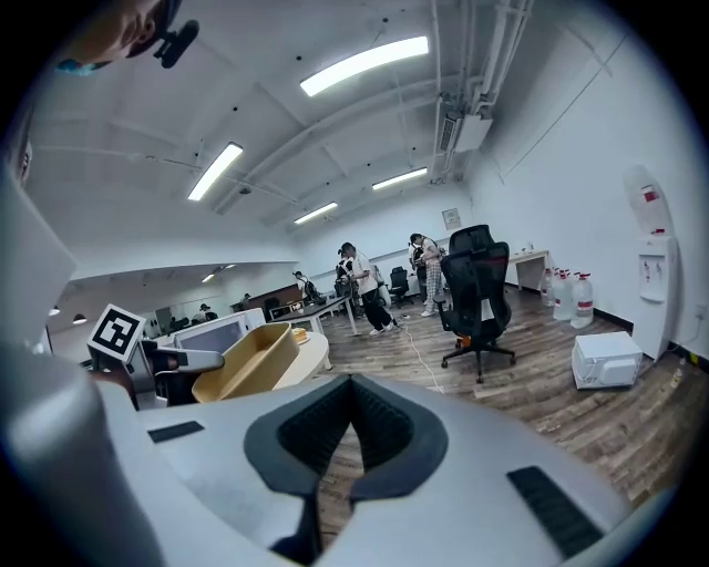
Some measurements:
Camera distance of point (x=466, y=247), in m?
0.990 m, roughly.

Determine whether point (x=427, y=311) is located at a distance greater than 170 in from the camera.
No

